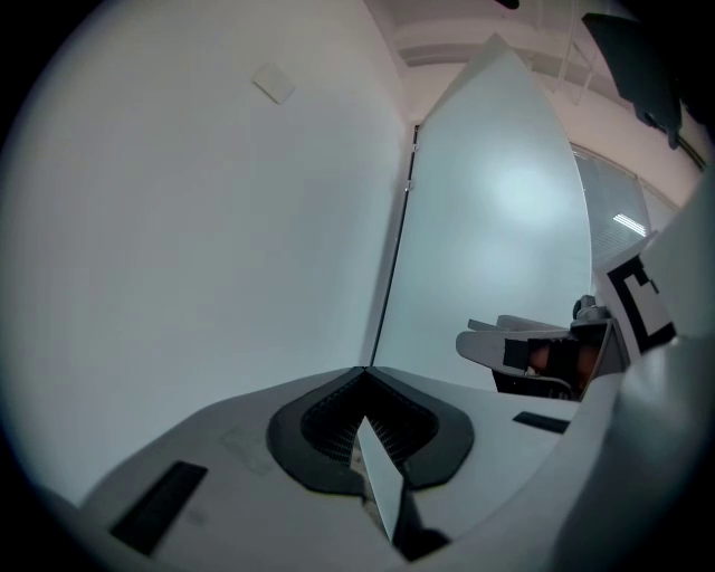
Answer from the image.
(1) How long would a straight line from the door near (x=491, y=223) to the point at (x=419, y=153) be in centimetres? Just the number.
Solution: 68.9
(2) camera to the point at (x=298, y=247) distance pls
Answer in centimetres. Just the number.
Solution: 44.6
(3) how far away is the door near (x=491, y=223) from the camera in this shot
Answer in centimetres. Just the number.
Solution: 77.5
(4) Tell me whether the point at (x=491, y=308) is closer to the camera than the point at (x=355, y=179). Answer yes or no.
Solution: No
